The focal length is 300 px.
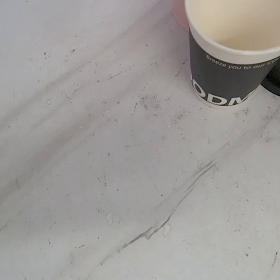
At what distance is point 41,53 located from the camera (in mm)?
363

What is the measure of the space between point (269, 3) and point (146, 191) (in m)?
0.183

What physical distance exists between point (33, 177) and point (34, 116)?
67 millimetres

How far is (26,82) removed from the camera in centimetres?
35.2

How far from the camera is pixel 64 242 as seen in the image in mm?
289

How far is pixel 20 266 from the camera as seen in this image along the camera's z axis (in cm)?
28.5

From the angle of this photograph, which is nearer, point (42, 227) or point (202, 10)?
point (202, 10)

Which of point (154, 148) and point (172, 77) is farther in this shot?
point (172, 77)

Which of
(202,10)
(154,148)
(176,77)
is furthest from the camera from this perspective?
(176,77)

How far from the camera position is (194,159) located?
0.306m

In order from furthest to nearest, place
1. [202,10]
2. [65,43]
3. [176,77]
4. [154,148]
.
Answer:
1. [65,43]
2. [176,77]
3. [154,148]
4. [202,10]

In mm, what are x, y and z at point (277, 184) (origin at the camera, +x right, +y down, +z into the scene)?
(126, 40, 291)

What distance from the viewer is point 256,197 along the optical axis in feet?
0.948

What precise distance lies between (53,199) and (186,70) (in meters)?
0.193

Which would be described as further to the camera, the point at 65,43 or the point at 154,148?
the point at 65,43

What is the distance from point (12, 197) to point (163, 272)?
6.70 inches

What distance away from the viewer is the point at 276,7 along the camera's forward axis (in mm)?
250

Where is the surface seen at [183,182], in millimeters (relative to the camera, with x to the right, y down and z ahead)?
(41, 40, 299)

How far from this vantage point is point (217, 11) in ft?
0.878

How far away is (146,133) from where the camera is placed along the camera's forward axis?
1.044 feet

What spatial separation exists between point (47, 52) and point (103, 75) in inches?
3.10

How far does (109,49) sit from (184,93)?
102mm

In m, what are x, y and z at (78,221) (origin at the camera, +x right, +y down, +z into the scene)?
(-0.063, 0.076, 0.295)
